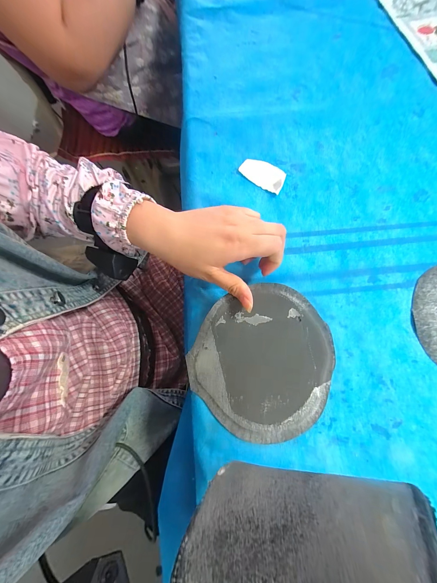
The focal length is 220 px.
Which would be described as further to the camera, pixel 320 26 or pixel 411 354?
pixel 320 26

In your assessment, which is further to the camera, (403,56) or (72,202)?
(403,56)

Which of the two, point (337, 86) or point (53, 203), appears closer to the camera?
point (53, 203)

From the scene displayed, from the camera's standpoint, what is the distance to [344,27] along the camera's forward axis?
1.233 feet

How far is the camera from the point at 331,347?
0.23m

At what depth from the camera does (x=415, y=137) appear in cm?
30.5

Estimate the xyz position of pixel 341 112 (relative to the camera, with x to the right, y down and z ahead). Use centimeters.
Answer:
(18.4, -26.4, 32.2)

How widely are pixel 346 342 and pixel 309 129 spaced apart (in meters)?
0.30

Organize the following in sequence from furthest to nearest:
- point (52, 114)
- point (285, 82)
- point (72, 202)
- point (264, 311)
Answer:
point (52, 114)
point (285, 82)
point (72, 202)
point (264, 311)

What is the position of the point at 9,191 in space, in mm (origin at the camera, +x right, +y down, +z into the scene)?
(-204, -98, 226)

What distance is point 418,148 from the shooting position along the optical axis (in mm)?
298

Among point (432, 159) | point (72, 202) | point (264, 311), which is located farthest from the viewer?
point (432, 159)

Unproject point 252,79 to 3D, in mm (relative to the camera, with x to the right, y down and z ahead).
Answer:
(55, -333, 349)

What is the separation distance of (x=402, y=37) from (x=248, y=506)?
2.125ft

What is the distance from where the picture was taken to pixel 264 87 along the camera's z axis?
13.52 inches

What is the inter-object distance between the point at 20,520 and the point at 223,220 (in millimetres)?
298

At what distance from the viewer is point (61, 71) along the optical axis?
389 millimetres

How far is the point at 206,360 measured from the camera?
0.23 meters

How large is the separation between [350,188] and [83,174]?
0.32 metres

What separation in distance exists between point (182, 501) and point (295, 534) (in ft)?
0.96

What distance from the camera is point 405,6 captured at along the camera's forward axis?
1.219 feet

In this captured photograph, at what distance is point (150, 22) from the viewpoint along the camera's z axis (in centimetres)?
52.3

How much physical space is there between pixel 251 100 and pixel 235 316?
0.34 metres
